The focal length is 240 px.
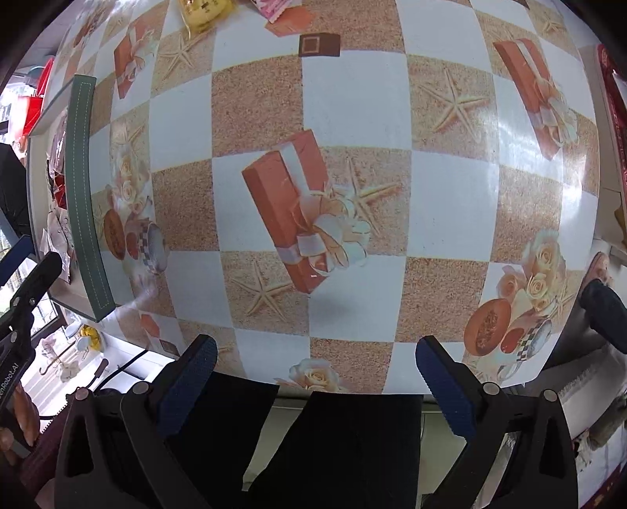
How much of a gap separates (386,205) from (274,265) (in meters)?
0.082

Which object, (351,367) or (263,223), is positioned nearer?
(263,223)

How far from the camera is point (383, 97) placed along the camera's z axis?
0.110 m

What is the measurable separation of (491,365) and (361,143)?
0.206 m

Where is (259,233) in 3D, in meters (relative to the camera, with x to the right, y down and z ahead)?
(-0.037, -0.022, 0.153)

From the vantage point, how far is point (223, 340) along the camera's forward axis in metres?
0.194

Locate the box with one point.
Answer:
(82, 188)

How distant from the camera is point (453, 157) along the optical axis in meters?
0.115

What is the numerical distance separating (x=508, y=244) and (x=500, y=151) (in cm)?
6.3

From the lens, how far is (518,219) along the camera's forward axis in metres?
0.118

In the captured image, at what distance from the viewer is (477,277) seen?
0.138 meters

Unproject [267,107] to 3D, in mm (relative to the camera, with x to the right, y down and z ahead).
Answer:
(-30, -98, 122)

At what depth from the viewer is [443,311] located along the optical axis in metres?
0.152

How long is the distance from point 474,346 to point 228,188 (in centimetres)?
21.7

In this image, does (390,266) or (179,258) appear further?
(179,258)

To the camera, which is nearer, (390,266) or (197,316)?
(390,266)

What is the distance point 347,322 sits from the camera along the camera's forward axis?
167mm

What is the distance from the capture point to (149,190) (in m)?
0.154
